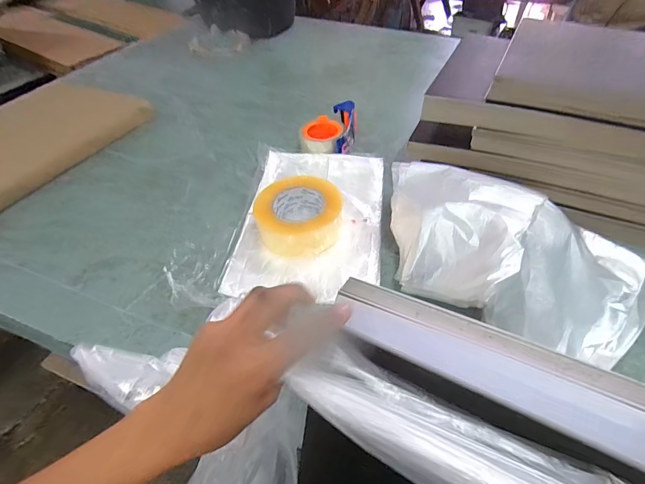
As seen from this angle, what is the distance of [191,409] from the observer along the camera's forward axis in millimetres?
233

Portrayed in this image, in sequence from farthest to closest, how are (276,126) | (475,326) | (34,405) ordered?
(34,405), (276,126), (475,326)

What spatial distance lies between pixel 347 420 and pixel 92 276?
1.664 ft

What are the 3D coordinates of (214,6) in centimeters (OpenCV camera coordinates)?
(-34.7, -77.5, 125.0)

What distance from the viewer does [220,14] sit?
1.25 m

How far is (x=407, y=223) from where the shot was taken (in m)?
0.49

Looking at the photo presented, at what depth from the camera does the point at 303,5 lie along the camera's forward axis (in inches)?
91.33

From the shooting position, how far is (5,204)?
0.71 m

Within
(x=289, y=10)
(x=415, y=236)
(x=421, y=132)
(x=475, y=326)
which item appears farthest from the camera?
(x=289, y=10)

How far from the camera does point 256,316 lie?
0.23 meters

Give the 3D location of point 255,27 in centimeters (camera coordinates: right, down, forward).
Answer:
(-21.2, -70.2, 122.8)

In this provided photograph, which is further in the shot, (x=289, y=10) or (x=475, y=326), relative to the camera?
(x=289, y=10)

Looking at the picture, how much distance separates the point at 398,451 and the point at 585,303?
0.36 meters

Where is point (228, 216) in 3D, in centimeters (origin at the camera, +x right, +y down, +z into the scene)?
(-15.5, -4.3, 63.7)

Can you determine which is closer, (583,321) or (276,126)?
(583,321)

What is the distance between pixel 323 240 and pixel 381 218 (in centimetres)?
10.6

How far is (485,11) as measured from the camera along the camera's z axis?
2.22 meters

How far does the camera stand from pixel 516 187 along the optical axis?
454 millimetres

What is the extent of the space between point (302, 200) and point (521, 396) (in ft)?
1.45

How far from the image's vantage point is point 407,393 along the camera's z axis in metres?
0.23

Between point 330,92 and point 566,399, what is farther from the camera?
point 330,92

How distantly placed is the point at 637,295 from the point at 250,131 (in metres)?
0.80

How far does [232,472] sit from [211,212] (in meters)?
0.42
